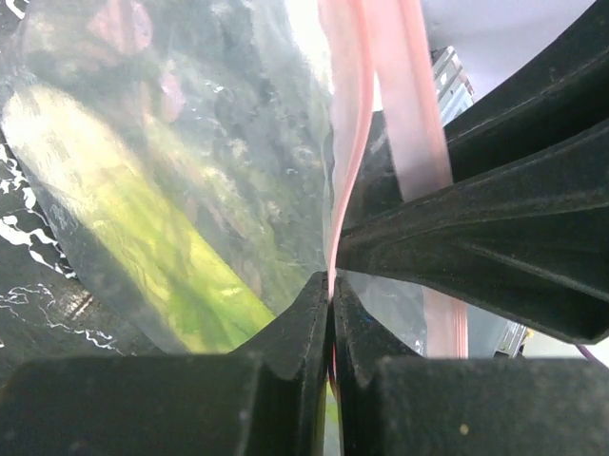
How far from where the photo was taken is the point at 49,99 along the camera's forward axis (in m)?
0.32

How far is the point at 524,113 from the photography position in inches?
3.95

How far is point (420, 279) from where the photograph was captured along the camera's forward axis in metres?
0.12

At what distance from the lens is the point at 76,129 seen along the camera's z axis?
323 mm

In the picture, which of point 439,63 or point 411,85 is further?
point 439,63

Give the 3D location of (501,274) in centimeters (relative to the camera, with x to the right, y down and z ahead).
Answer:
(5.5, 1.3, 11.1)

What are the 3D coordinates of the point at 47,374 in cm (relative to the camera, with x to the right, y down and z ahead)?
(-2.1, 1.2, 3.4)

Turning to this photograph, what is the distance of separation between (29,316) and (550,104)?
378 mm

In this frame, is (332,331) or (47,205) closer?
(332,331)

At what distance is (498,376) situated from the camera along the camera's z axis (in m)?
0.03

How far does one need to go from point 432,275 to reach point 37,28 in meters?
0.36

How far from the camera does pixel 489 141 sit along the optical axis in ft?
0.36

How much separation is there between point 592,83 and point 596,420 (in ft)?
0.30

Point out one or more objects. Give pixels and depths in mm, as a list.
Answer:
- pink zipper (416, 114): 102 mm

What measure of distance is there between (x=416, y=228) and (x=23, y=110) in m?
0.33

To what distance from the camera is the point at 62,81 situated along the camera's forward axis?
1.051 ft

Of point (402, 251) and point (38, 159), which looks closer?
point (402, 251)

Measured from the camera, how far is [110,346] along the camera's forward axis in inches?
14.62
